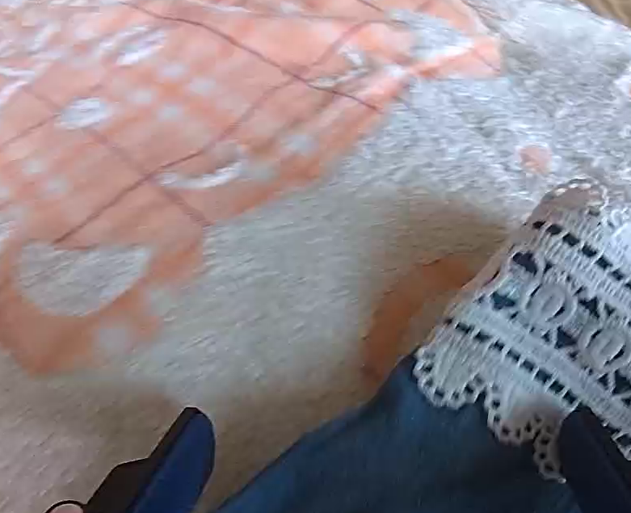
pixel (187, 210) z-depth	0.165 m
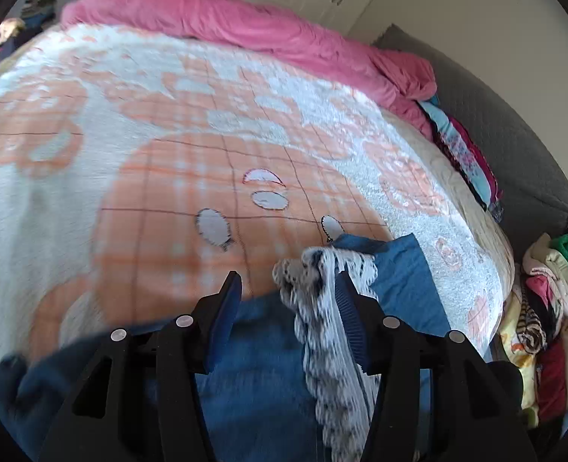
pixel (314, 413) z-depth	0.103 m
